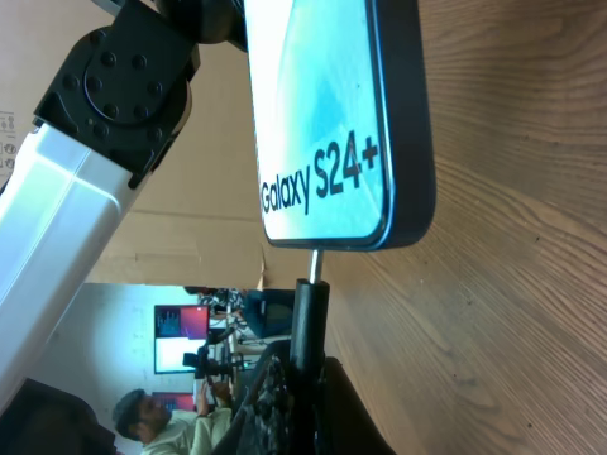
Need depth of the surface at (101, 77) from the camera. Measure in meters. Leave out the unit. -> 0.197
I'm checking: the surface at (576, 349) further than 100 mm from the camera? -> yes
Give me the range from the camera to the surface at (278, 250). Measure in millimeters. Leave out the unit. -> 836
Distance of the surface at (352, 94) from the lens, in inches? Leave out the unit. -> 2.4
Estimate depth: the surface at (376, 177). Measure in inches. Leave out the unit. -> 2.3
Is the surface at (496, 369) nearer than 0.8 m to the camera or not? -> yes
